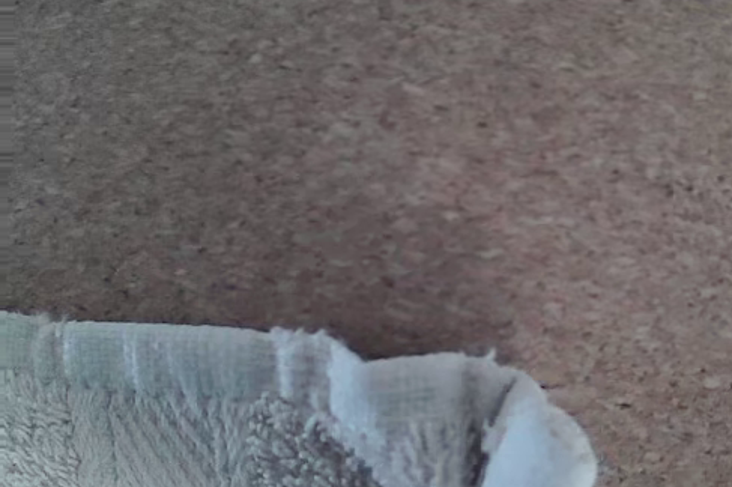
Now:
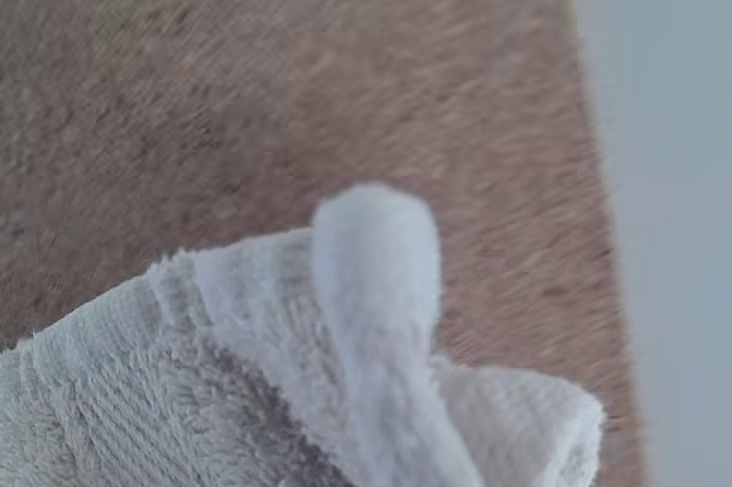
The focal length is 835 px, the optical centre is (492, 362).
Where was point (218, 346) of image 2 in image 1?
moved
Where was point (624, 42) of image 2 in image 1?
out of view
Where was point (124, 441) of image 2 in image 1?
moved
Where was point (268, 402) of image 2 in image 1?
moved
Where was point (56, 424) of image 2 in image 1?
moved
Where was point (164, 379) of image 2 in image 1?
moved
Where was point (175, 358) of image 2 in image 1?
moved
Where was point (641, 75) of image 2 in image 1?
out of view
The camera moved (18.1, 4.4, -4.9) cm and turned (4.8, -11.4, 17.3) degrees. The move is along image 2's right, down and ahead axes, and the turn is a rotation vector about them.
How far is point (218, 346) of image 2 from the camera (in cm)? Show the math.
Same point in image 1: it moved, so can't triangulate
Estimated depth ≈ 9.8 cm
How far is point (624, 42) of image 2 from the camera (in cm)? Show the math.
Same point in image 1: out of view, so can't triangulate
Estimated depth ≈ 11.7 cm
